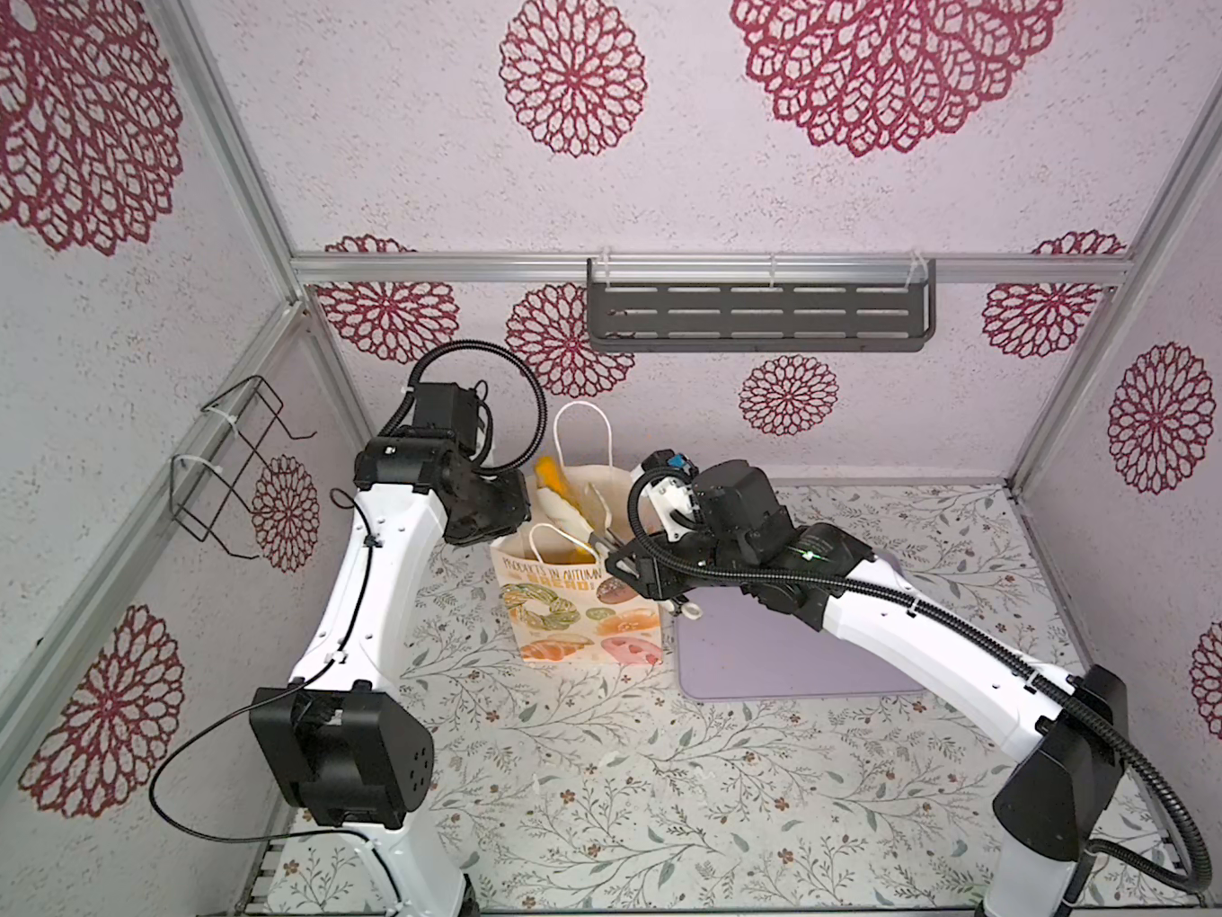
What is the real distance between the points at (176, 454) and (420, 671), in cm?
42.2
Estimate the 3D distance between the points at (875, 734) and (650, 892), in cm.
36.9
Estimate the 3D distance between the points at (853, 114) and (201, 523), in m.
0.896
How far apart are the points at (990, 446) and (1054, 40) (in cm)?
63.6
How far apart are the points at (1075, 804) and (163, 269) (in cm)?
99.5
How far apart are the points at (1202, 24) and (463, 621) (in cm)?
120.3
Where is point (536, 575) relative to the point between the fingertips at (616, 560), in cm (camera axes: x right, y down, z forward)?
-10.1, 2.0, 5.2
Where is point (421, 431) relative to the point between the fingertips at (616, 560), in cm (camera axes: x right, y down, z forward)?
-17.5, -12.5, -12.2
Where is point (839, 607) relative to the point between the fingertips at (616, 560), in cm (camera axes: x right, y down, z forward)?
19.8, 3.3, -22.2
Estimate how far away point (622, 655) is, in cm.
99.4
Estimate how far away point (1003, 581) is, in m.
1.102
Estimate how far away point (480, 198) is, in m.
0.886
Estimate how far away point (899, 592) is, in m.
0.534
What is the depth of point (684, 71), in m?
0.782
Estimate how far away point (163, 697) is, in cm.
74.3
